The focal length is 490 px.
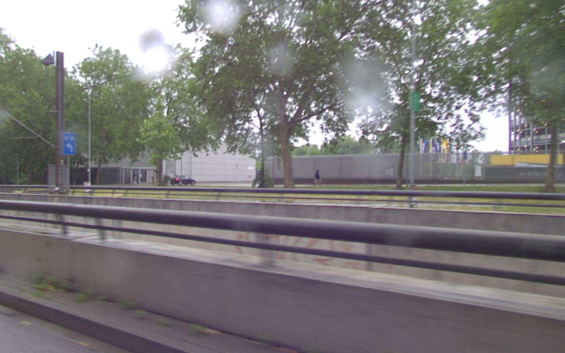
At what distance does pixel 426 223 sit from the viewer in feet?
36.6

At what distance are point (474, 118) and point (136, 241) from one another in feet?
106

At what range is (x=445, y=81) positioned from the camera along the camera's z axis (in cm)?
4084

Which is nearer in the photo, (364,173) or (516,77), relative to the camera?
(516,77)

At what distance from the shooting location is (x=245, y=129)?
44276mm

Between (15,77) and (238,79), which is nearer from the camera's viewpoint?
(238,79)

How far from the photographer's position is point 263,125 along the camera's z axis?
1773 inches

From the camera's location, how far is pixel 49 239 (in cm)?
2068

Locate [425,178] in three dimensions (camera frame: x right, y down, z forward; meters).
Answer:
(14.55, 0.18, 51.41)

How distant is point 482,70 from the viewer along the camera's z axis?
37512 mm

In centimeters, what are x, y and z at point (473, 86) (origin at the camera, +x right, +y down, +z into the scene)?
(1564, -717, 4155)

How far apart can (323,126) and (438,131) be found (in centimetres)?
1083

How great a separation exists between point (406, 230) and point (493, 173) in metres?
40.0

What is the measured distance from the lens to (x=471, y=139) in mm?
41471

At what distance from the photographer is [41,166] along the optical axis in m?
70.0

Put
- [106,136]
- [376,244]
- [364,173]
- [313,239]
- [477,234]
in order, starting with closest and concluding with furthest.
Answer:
[477,234] → [376,244] → [313,239] → [364,173] → [106,136]

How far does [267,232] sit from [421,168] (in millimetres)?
40686

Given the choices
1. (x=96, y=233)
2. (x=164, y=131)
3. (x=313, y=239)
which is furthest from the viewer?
(x=164, y=131)

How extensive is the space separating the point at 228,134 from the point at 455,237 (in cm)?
3593

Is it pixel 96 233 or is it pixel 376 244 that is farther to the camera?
pixel 96 233

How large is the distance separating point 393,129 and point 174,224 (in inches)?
1113

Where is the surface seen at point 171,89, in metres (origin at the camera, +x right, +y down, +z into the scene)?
(-12.50, -9.50, 54.08)

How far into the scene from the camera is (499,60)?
33944 millimetres
